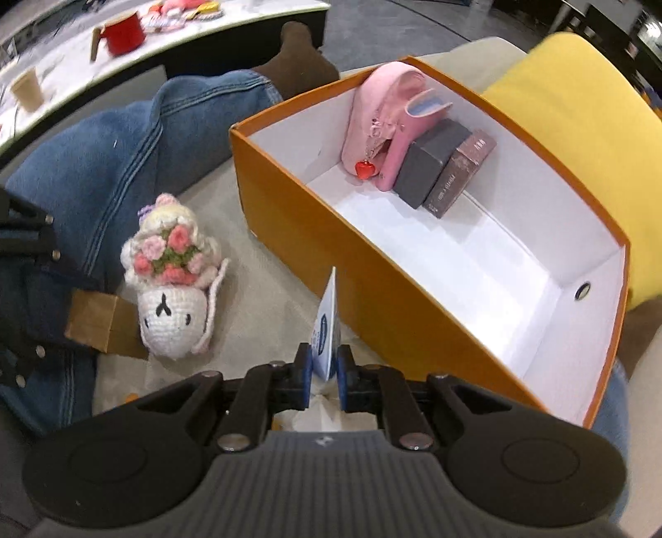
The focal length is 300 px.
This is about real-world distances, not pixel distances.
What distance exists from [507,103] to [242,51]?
617 millimetres

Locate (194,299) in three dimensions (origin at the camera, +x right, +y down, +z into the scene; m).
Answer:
(-0.093, 0.015, 0.207)

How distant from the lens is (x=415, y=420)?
0.064 m

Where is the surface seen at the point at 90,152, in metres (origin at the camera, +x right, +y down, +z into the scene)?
(-0.208, -0.112, 0.200)

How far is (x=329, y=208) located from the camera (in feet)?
0.538

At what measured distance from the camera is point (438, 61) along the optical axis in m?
0.466

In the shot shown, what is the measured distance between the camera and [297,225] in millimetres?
203

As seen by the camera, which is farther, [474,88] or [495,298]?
[474,88]

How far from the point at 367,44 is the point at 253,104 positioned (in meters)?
1.346

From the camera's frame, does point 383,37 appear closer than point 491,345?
No

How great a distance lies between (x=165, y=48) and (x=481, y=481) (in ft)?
2.505

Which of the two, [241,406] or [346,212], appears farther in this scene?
[346,212]

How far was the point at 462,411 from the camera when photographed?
0.215 ft

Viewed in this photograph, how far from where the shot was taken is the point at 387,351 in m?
0.228

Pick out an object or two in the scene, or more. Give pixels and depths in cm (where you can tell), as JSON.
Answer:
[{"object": "yellow cushion", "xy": [579, 124]}, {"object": "white lotion tube", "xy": [328, 331]}, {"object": "orange box", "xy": [310, 215], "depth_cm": 18.1}, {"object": "pink pouch", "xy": [385, 124], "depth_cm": 23.2}]

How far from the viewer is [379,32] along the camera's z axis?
129.8 centimetres

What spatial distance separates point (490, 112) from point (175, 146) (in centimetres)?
29.6

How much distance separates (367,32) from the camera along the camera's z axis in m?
1.286
